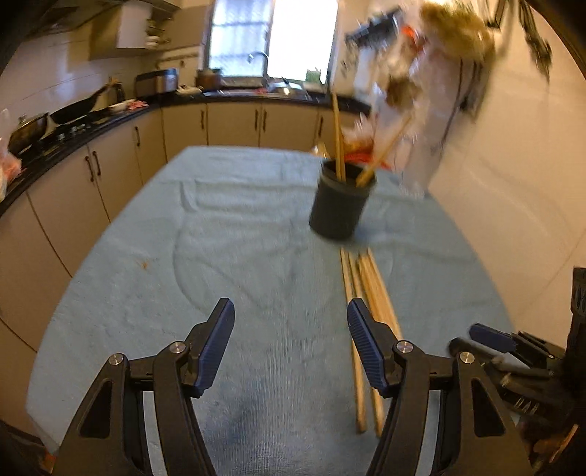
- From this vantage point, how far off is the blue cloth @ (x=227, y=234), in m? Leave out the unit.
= 0.311
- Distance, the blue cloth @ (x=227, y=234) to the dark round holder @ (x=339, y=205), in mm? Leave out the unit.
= 160
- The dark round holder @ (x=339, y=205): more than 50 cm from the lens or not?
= no
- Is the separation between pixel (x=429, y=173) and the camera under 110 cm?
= yes
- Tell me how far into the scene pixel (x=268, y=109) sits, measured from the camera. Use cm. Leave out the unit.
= 126.0
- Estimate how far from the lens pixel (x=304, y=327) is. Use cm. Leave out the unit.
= 22.2
